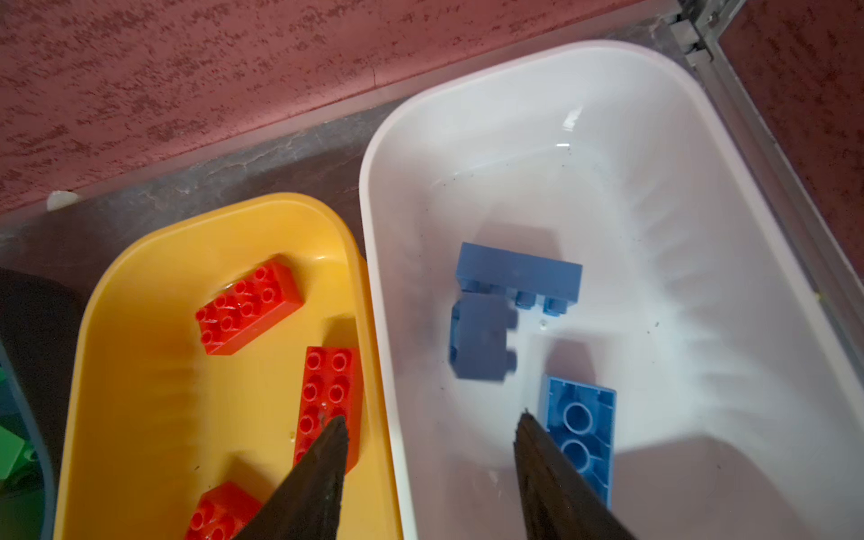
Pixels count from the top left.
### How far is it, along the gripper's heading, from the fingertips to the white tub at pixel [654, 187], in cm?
10.5 centimetres.

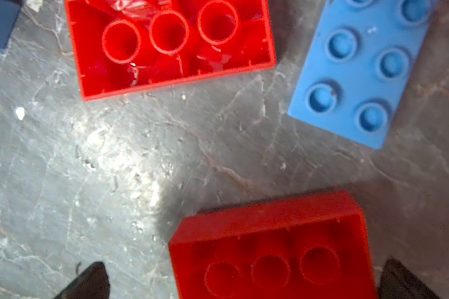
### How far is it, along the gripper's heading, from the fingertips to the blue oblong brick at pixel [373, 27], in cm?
2.9 centimetres.

